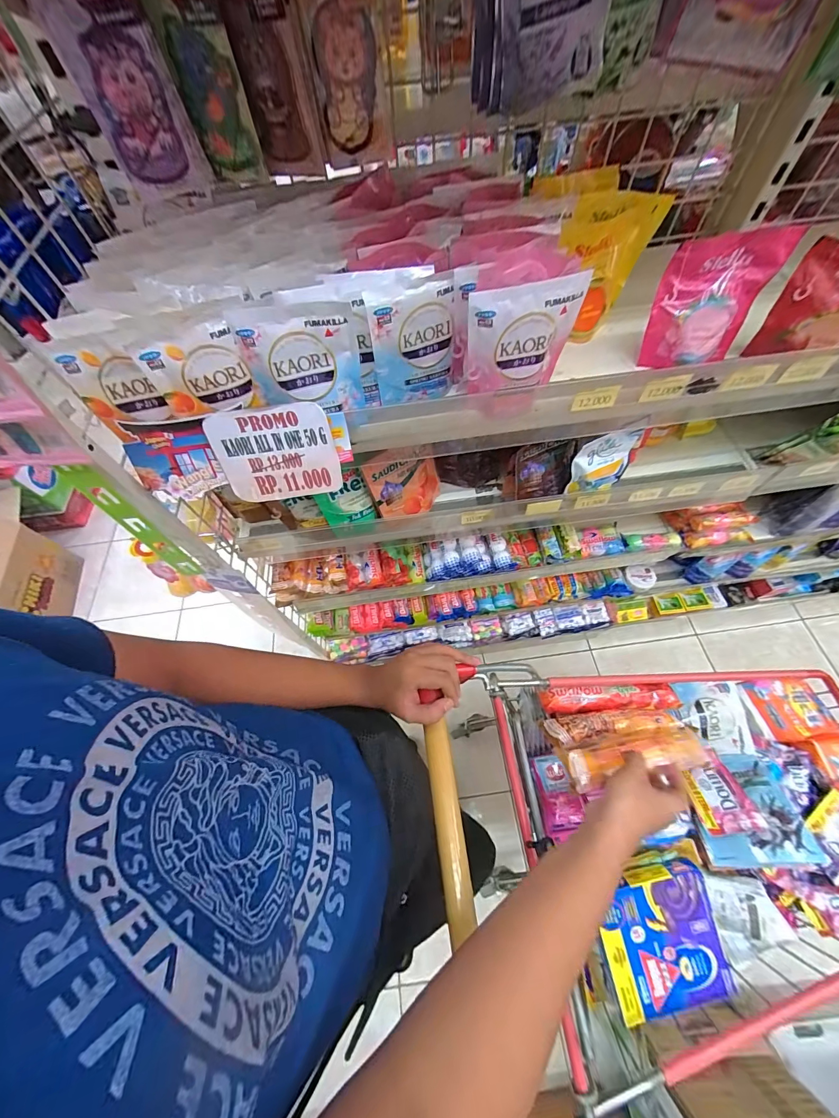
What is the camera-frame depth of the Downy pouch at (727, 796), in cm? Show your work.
Edges: (704, 753), (761, 831)
Physical span across the view ≈ 14.0 cm
Span in the image = √((761 - 704)² + (831 - 753)²) = 97 px
Focal length ≈ 370 px
Distance = focal length × physical span / span in the image = 370 × 14.0 / 97 = 53.4 cm
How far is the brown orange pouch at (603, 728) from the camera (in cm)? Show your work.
Edges: (545, 735), (676, 721)
Physical span across the view ≈ 18.7 cm
Span in the image = √((676 - 545)² + (735 - 721)²) = 132 px
Distance = focal length × physical span / span in the image = 370 × 18.7 / 132 = 52.4 cm
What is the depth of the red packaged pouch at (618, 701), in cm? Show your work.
Edges: (540, 702), (678, 698)
Physical span across the view ≈ 20.6 cm
Span in the image = √((678 - 540)² + (702 - 698)²) = 138 px
Distance = focal length × physical span / span in the image = 370 × 20.6 / 138 = 55.2 cm
